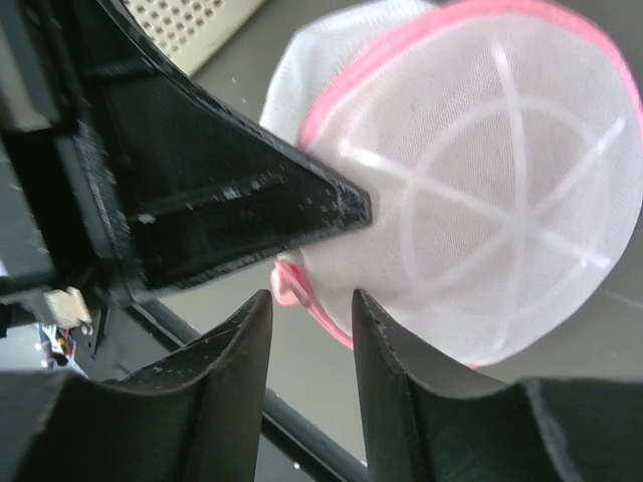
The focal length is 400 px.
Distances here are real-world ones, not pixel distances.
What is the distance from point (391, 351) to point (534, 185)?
96mm

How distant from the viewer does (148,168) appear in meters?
0.11

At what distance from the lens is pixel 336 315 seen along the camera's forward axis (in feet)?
0.50

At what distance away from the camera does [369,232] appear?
14.4 centimetres

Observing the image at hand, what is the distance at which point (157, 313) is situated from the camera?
16.23 inches

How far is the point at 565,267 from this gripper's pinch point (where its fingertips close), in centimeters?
10.1

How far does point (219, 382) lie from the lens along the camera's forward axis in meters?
0.07

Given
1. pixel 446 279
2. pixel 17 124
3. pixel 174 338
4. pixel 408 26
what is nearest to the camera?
pixel 17 124

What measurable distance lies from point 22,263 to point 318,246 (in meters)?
0.09

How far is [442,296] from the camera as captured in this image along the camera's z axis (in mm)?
152

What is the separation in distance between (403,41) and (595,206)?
0.10 meters

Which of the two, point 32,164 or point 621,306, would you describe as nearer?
point 32,164

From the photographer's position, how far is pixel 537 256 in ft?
0.50

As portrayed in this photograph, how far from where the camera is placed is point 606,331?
0.20 m

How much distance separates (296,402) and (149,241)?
9.42 inches

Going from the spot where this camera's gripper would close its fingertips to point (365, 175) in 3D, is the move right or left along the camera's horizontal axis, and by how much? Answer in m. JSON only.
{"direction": "right", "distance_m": 0.019}

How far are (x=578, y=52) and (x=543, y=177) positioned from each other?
44 millimetres

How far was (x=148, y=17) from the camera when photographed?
25.9 cm

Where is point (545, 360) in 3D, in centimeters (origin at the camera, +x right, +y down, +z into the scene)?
(12.3, 6.4, 21.4)

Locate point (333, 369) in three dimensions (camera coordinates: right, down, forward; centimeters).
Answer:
(0.9, 9.2, 29.0)

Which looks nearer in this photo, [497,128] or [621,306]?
[497,128]

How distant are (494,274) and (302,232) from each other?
0.08 m

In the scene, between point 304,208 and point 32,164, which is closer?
point 32,164

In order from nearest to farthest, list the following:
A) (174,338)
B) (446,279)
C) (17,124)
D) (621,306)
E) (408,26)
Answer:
1. (17,124)
2. (408,26)
3. (446,279)
4. (621,306)
5. (174,338)

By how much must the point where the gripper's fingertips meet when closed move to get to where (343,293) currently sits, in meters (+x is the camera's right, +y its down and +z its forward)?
(0.012, -0.001, 0.000)

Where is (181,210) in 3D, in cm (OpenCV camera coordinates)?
(-4.1, -1.0, 11.5)

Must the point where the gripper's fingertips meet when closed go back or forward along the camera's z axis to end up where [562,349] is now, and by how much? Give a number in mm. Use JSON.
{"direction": "forward", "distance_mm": 60}
